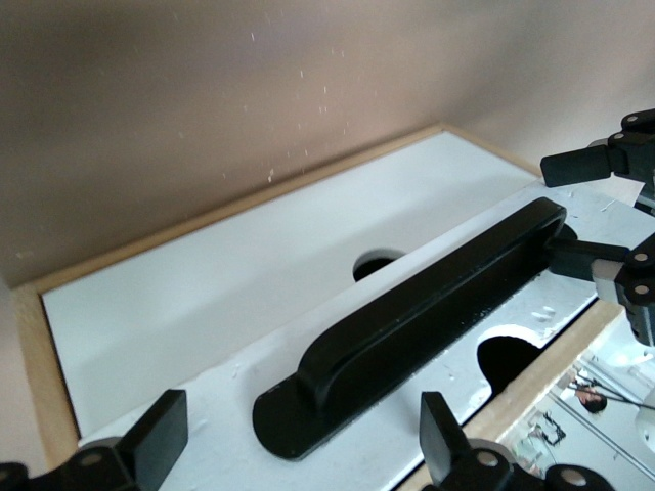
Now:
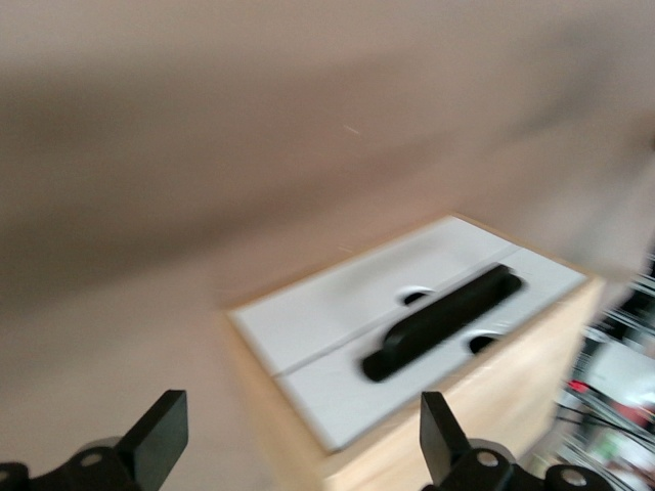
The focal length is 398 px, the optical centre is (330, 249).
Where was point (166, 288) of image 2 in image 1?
out of view
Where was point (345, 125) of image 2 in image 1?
out of view
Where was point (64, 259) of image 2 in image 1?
out of view
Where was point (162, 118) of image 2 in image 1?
out of view
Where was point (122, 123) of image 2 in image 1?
out of view
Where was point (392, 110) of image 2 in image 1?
out of view
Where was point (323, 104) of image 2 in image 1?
out of view
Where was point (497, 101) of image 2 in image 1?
out of view
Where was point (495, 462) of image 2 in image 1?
on the gripper
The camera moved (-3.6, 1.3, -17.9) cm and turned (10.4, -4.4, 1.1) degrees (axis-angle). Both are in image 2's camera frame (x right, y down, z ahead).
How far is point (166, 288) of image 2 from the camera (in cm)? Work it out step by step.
In image 1: out of view, so can't triangulate
Estimated depth: about 35.8 cm
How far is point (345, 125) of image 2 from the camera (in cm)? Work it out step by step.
In image 1: out of view, so can't triangulate
Estimated depth: about 39.6 cm
